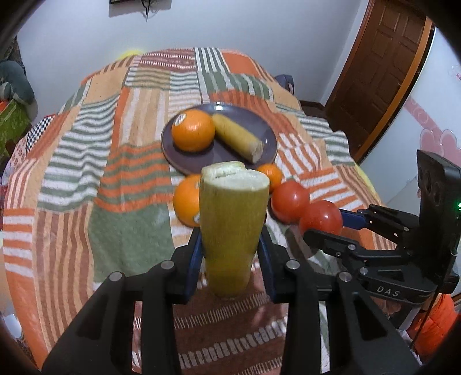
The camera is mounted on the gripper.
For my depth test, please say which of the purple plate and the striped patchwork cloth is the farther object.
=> purple plate
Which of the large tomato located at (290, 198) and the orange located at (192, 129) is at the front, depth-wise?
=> large tomato
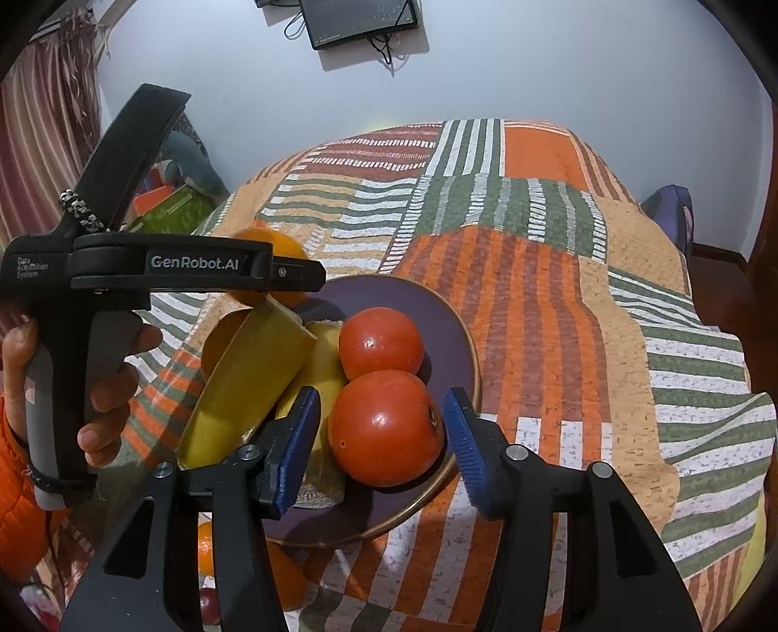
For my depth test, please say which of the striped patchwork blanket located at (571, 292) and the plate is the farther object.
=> striped patchwork blanket
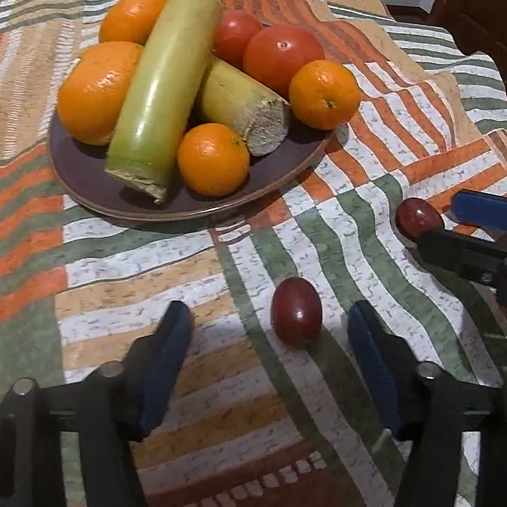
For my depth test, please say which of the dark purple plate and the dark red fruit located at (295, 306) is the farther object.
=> dark purple plate
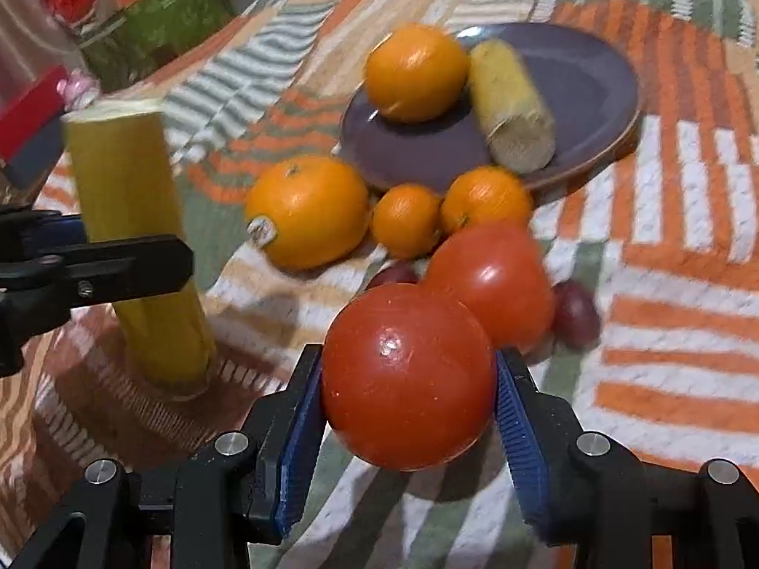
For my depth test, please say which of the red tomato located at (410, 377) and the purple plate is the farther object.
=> purple plate
